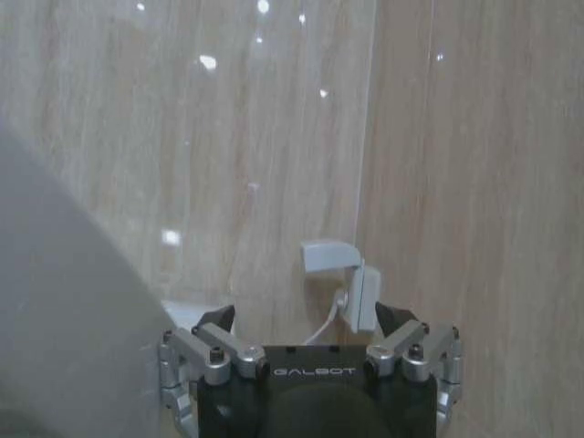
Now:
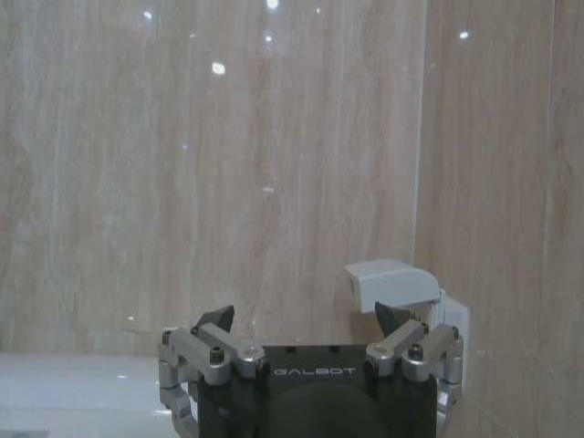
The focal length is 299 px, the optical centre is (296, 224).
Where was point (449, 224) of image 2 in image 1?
[375, 215]
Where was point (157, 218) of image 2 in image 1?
[158, 197]
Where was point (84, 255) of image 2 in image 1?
[101, 222]
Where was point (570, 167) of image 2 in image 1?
[427, 178]
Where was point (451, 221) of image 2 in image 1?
[376, 213]
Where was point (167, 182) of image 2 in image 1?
[167, 170]
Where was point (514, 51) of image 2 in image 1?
[410, 98]
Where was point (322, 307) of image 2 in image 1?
[283, 274]
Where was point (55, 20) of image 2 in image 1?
[84, 39]
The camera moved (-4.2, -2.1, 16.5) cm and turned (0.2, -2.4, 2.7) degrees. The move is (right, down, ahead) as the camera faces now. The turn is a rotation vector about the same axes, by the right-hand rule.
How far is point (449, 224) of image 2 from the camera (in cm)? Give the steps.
Same point in image 1: (375, 215)
Lens distortion: small
Without the rotation = (375, 215) rotated by (-0.2, 2.4, -2.7) degrees = (388, 212)
Parallax in x = 388 - 449 = -61 px
Pixels from centre = 388 - 296 = 92 px
Depth = (focal length × move right - pixels from centre × move ahead) / parallax = (299 × (-4.2) - 92 × 16.5) / (-61) = (-1255.8 - 1518) / (-61) = -2773.8 / (-61) = 45.5 cm
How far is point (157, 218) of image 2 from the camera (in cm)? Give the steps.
Same point in image 1: (158, 197)
Lens distortion: small, but non-square pixels can throw off triangulation
Depth by eye ≈ 49.7 cm
